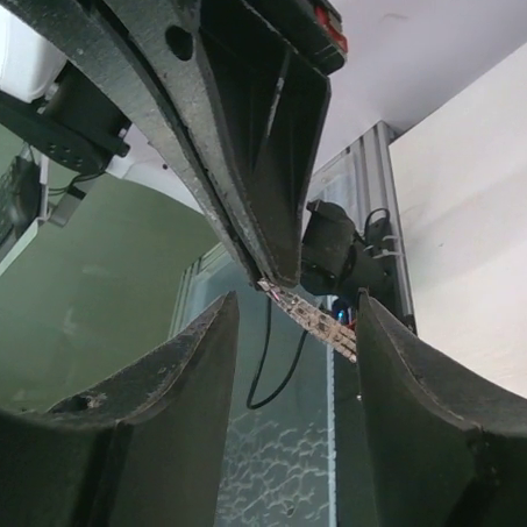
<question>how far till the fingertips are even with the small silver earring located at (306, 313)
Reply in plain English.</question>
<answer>Along where the gripper points, the separation between its tips and the small silver earring located at (306, 313) is 1.0cm.</answer>
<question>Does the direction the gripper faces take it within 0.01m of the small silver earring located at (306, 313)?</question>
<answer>Nope.</answer>
